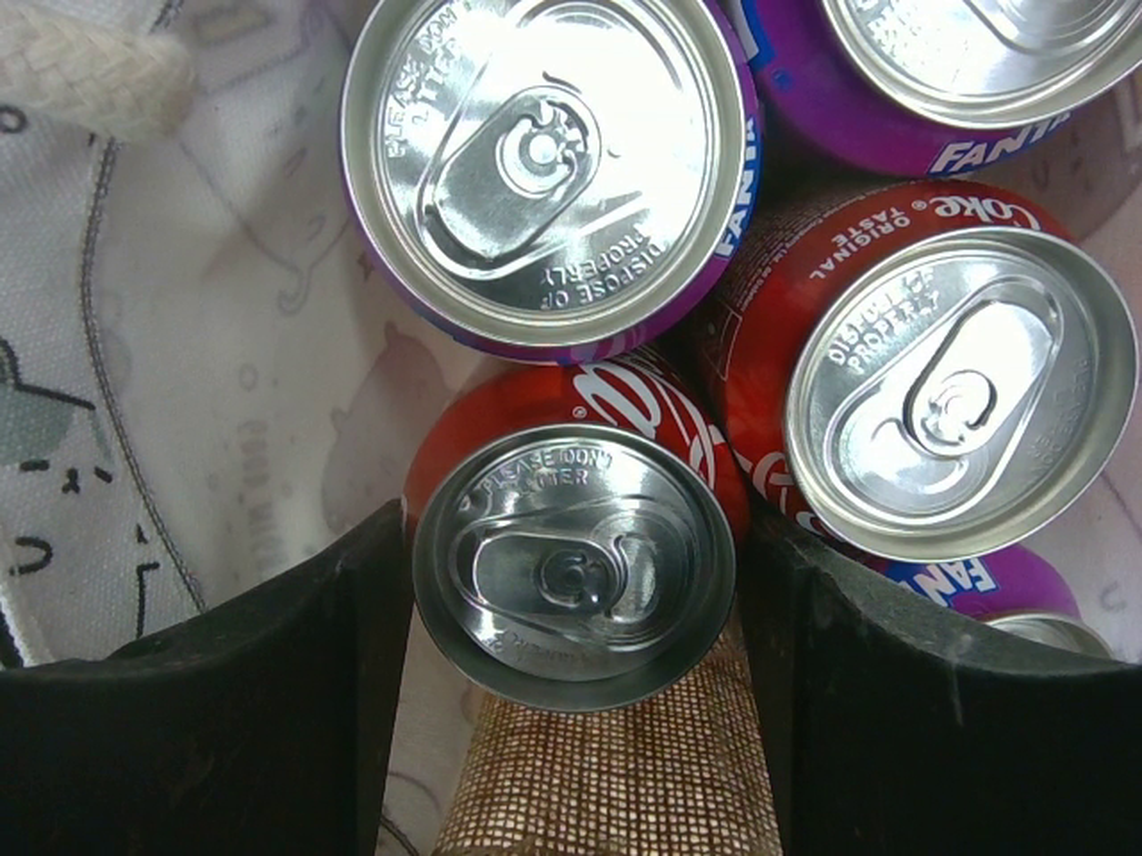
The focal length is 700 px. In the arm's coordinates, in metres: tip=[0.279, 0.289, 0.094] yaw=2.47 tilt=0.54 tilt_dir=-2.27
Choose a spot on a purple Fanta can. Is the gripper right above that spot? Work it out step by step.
Purple Fanta can: at (898, 88)
Spot straight below the gripper: (577, 511)
Offset right in the image ≈ 0.043 m
Offset up in the image ≈ 0.078 m
Image right, in the arm's axes = (cos(yaw), sin(yaw)) = (cos(2.47), sin(2.47)) = (-0.783, 0.622)
Image up, in the arm's axes = (-sin(yaw), cos(yaw)) = (-0.622, -0.783)
Move = offset right × image right + offset up × image up = 0.043 × (-0.783, 0.622) + 0.078 × (-0.622, -0.783) = (-0.082, -0.034) m
New position = tip + move = (0.279, 0.289) + (-0.082, -0.034) = (0.197, 0.255) m
Distance to move = √((-0.082)² + (-0.034)²) = 0.089 m
Lined up (within 0.02 m)? 0.089 ≥ 0.02, so no
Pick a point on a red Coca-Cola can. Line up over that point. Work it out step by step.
Red Coca-Cola can: at (577, 498)
Spot straight below the gripper: (577, 511)
Offset right in the image ≈ 0.000 m
Offset up in the image ≈ 0.019 m
Image right, in the arm's axes = (cos(yaw), sin(yaw)) = (cos(2.47), sin(2.47)) = (-0.783, 0.622)
Image up, in the arm's axes = (-sin(yaw), cos(yaw)) = (-0.622, -0.783)
Move = offset right × image right + offset up × image up = 0.000 × (-0.783, 0.622) + 0.019 × (-0.622, -0.783) = (-0.012, -0.015) m
New position = tip + move = (0.279, 0.289) + (-0.012, -0.015) = (0.267, 0.274) m
Distance to move = √((-0.012)² + (-0.015)²) = 0.019 m
Already lined up (within 0.02 m)? 0.019 < 0.02, so yes
